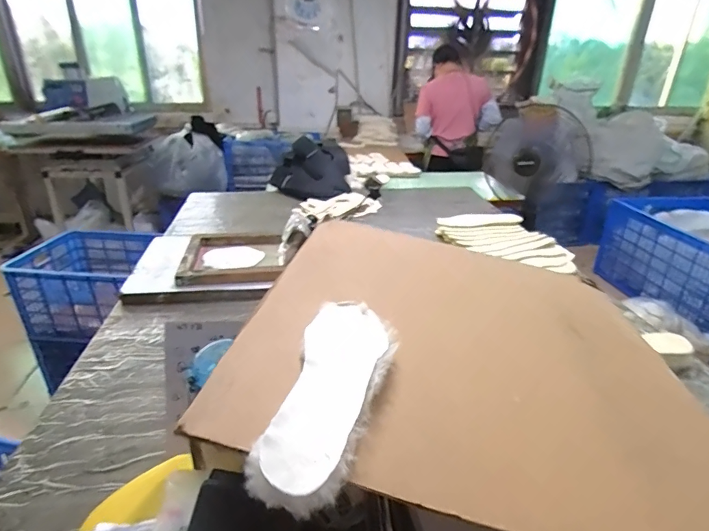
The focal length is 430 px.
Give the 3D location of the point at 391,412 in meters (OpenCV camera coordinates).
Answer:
(0.034, 0.135, 0.392)

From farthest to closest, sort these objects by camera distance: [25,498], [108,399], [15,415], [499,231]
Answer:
[15,415]
[499,231]
[108,399]
[25,498]

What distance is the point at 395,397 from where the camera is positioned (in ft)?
1.347

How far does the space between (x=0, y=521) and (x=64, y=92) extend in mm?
2458

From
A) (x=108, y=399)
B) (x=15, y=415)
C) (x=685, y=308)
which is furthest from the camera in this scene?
(x=685, y=308)

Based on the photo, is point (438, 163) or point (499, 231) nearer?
point (499, 231)

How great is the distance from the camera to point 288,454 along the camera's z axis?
312 mm

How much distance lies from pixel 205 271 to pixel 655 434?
37.24 inches

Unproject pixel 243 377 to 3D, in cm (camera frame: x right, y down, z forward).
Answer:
(-10.3, 10.4, 39.7)

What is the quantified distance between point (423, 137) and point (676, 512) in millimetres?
2428

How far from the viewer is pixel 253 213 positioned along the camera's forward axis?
1.627 metres

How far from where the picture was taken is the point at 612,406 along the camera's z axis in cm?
49.1

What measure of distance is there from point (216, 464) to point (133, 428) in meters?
0.276

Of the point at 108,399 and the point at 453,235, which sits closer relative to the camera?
the point at 108,399

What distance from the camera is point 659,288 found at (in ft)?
7.538

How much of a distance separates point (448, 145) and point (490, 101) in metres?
0.328

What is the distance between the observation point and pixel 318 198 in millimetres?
1719

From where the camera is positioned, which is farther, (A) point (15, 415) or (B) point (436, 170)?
(B) point (436, 170)

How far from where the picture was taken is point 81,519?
54.7 centimetres

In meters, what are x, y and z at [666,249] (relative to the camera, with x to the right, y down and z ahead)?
(1.656, -0.087, 2.263)

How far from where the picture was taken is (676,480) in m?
0.395

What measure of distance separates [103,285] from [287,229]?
879 millimetres

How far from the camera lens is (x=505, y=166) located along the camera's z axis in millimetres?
1749
